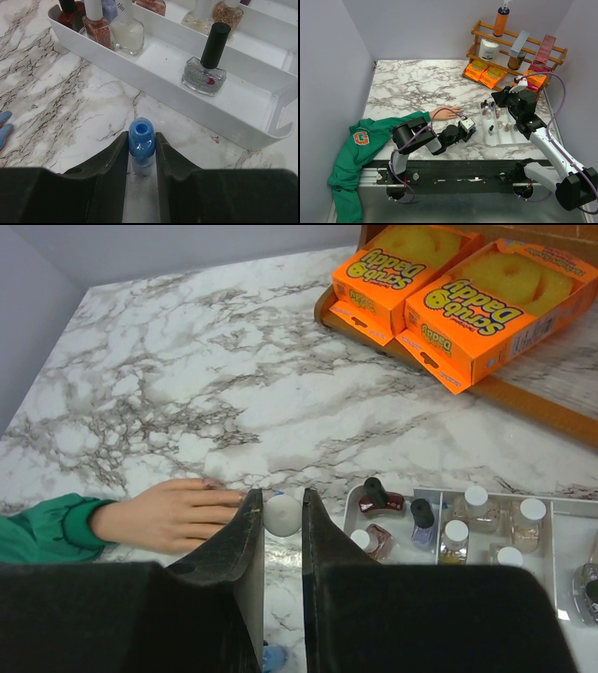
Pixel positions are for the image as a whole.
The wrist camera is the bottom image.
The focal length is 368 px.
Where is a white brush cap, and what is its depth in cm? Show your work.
Location: (282, 516)
Edge pixels: (282, 494), (282, 536)
Size in pixels = 536 − 494 = 42 px
Actual size ≈ 1.6 cm
Distance = focal length × actual size / size in pixels = 368 × 1.6 / 42 = 14.0 cm
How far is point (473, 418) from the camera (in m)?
0.361
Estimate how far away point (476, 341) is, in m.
0.323
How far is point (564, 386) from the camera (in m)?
0.342
